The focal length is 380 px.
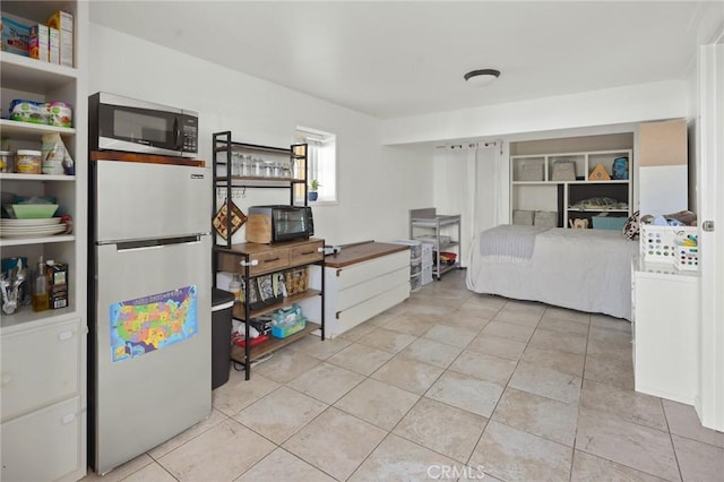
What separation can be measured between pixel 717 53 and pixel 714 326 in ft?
4.80

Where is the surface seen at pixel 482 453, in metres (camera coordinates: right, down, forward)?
(0.61, 1.07, 1.92)

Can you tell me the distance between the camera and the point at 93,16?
7.43ft

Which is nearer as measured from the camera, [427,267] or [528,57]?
[528,57]

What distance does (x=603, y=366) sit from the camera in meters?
2.90

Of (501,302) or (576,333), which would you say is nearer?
(576,333)

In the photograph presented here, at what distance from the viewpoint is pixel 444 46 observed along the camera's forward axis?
9.03ft

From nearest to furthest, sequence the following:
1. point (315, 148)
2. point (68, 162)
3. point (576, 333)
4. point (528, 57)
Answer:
point (68, 162) < point (528, 57) < point (576, 333) < point (315, 148)

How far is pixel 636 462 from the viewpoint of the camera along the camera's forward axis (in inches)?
72.7

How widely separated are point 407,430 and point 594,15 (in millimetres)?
2684

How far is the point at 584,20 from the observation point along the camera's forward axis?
7.81 ft

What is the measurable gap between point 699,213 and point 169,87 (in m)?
3.45

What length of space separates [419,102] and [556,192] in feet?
10.8

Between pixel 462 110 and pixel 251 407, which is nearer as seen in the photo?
pixel 251 407

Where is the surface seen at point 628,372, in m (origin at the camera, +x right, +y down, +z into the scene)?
(1.94, 0.96, 2.77)

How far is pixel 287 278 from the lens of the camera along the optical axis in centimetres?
332

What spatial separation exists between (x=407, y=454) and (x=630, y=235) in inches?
141

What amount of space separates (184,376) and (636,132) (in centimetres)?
517

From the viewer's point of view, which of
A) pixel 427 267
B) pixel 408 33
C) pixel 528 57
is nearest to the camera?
pixel 408 33

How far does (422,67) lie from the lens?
318cm

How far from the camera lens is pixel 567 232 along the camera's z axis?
4.71 metres

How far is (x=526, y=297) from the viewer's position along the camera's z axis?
453 cm

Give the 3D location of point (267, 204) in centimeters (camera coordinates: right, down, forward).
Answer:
(-86, -34, 349)
